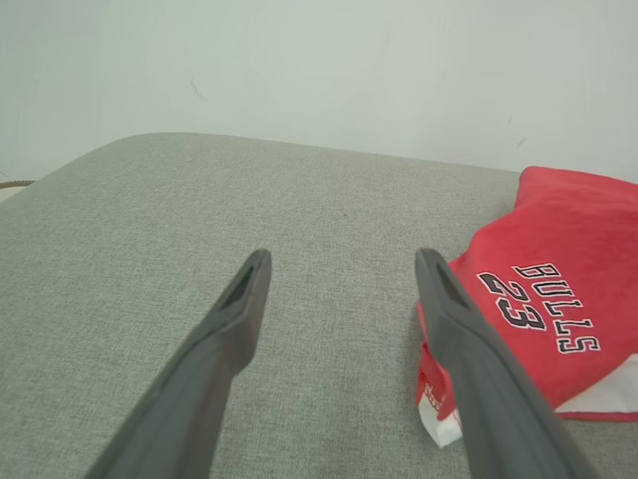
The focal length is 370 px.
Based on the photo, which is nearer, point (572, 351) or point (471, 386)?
point (471, 386)

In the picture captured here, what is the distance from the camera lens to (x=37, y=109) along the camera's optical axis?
0.625m

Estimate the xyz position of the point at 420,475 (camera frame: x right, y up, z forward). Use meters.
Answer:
(0.043, -0.102, 0.156)

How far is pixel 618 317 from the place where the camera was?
183 mm

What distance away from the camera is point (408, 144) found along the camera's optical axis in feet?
1.950

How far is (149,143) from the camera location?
431 mm

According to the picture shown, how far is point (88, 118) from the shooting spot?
2.048 feet

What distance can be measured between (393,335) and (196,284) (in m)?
0.122

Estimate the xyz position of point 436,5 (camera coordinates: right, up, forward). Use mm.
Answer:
(166, 334, 491)

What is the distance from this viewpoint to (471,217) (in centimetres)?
30.5

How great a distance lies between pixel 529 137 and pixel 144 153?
0.567 m

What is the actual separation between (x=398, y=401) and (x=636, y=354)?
5.22 inches

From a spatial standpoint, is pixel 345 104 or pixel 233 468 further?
pixel 345 104

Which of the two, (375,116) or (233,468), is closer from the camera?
(233,468)

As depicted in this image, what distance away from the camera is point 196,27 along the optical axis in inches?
21.17

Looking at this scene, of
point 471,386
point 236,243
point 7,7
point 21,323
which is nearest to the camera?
point 471,386

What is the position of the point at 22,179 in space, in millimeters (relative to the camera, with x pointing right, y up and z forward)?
(-570, 114, 696)

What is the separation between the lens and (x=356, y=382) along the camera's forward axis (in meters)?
0.185

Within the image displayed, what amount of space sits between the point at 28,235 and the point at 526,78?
0.637 m

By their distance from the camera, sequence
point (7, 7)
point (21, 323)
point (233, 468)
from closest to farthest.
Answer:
1. point (233, 468)
2. point (21, 323)
3. point (7, 7)

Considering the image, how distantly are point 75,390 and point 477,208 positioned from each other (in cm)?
31.4

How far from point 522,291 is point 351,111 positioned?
0.455 metres

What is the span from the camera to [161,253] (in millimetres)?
249
